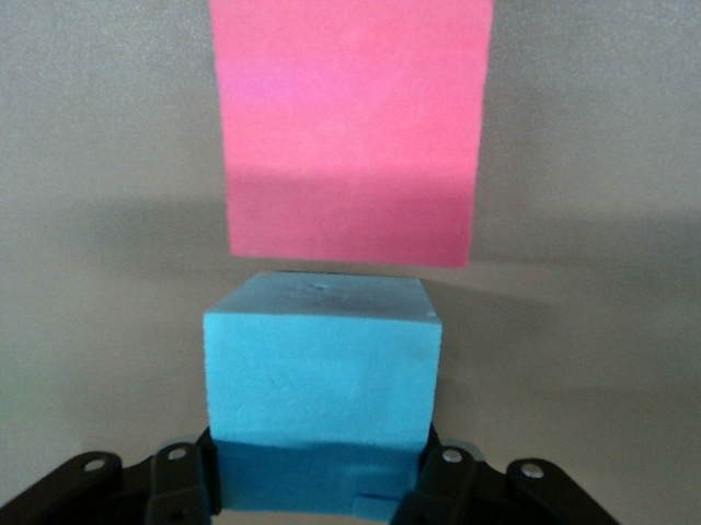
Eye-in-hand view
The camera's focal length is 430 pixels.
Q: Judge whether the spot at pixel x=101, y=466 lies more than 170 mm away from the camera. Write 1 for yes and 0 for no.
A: 0
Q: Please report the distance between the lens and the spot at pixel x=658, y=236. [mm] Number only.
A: 147
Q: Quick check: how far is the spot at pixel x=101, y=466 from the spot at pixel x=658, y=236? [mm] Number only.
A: 184
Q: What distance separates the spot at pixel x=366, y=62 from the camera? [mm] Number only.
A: 91
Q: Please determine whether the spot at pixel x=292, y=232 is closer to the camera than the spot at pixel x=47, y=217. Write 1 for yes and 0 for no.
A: 1
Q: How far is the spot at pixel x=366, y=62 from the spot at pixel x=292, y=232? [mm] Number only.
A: 42
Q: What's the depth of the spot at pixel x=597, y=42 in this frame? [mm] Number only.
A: 132
